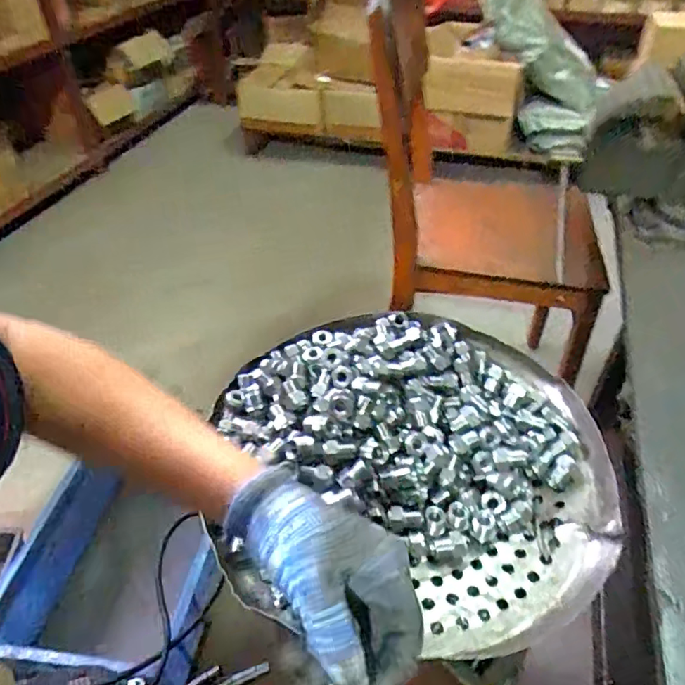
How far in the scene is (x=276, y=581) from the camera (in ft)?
0.917

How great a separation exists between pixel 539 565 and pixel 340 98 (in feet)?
6.610

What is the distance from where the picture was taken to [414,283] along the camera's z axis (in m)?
1.056

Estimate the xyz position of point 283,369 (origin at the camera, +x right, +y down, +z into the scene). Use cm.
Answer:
(-6.0, 2.8, 57.0)

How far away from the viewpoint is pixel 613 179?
33.12 inches

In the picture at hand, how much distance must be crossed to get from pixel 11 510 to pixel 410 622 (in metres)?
1.077

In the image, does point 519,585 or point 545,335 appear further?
point 545,335

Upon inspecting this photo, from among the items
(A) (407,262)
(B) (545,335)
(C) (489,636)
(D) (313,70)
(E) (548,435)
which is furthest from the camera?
(D) (313,70)

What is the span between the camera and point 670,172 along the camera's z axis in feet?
2.613

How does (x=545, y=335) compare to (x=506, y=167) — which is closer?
(x=545, y=335)

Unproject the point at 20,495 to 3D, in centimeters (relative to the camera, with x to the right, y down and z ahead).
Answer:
(-63.4, 30.1, 109.4)

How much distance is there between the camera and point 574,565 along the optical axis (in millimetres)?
471

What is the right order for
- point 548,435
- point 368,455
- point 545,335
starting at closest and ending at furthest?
point 368,455, point 548,435, point 545,335

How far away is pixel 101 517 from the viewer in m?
1.005

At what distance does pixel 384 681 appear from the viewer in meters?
0.284

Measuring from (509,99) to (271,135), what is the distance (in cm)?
94.1

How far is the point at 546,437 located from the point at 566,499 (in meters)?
0.065

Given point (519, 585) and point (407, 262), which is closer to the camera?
point (519, 585)

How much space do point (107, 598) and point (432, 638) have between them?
76.4 centimetres

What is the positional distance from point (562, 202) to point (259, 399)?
57.2 cm

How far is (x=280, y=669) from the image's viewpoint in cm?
83.4

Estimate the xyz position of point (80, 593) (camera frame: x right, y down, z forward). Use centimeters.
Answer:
(-46.0, 44.0, 97.5)

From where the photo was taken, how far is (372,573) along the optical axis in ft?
0.979
